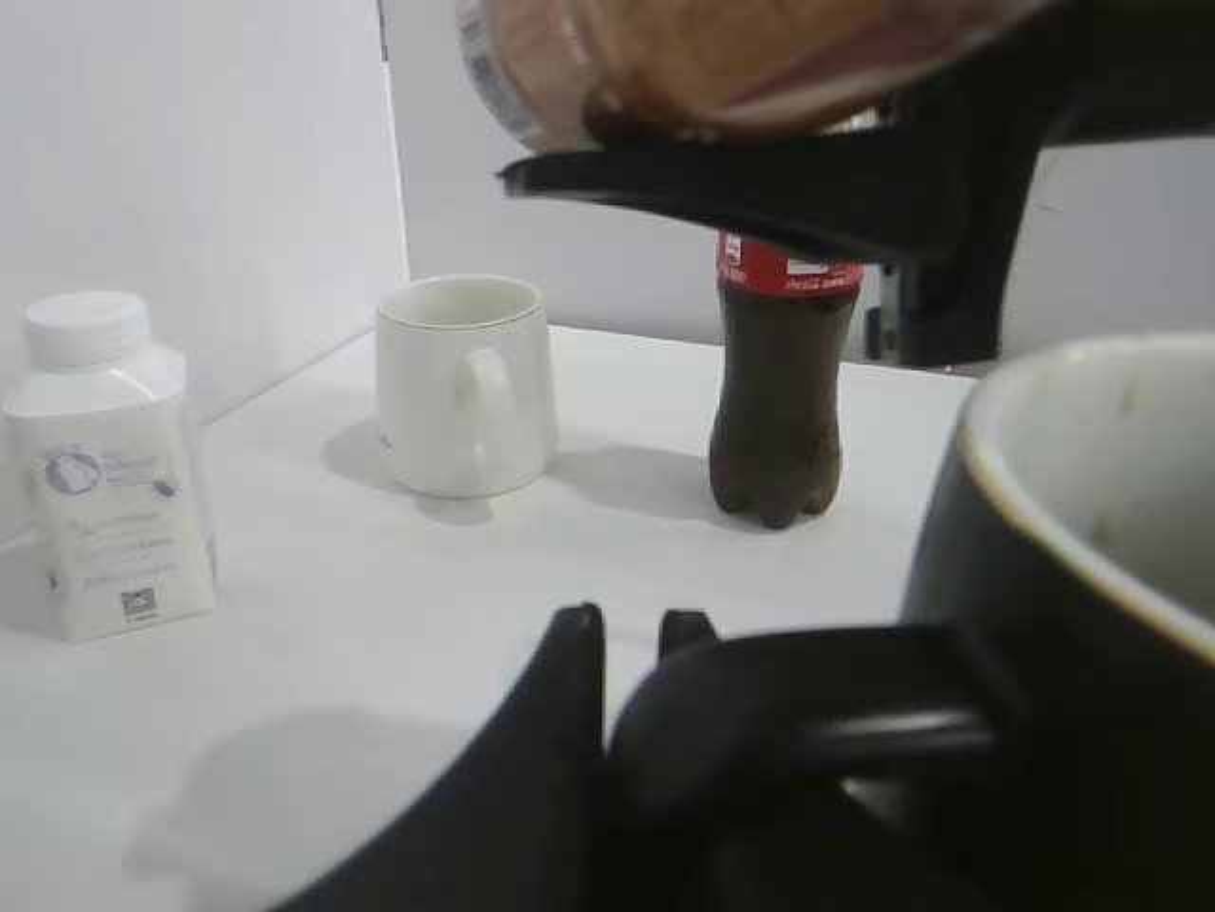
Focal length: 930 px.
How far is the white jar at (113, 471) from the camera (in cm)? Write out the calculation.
Physical size ≈ 12.5 cm
Opposite edges: (74, 295), (147, 624)
Size in pixels = √((147 − 74)² + (624 − 295)²) = 337 px
Distance = focal length × physical size ÷ size in pixels = 930 × 12.5 ÷ 337 = 34.5 cm
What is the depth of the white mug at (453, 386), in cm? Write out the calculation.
Physical size ≈ 8.3 cm
Opposite edges: (378, 391), (551, 381)
Size in pixels = √((551 − 378)² + (391 − 381)²) = 173 px
Distance = focal length × physical size ÷ size in pixels = 930 × 8.3 ÷ 173 = 44.6 cm
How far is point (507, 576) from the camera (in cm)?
39.4
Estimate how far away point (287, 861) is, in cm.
26.8
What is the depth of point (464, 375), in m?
0.42
